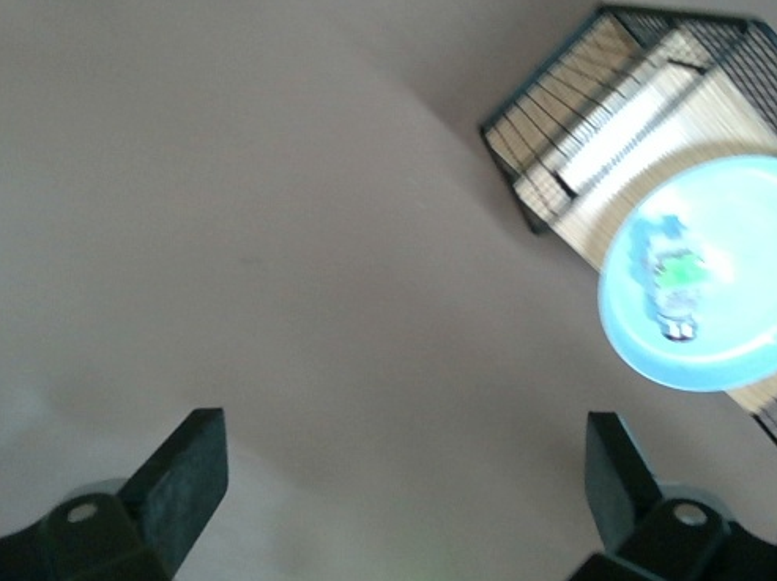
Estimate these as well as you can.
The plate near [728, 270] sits 36 cm from the gripper's fingertips.
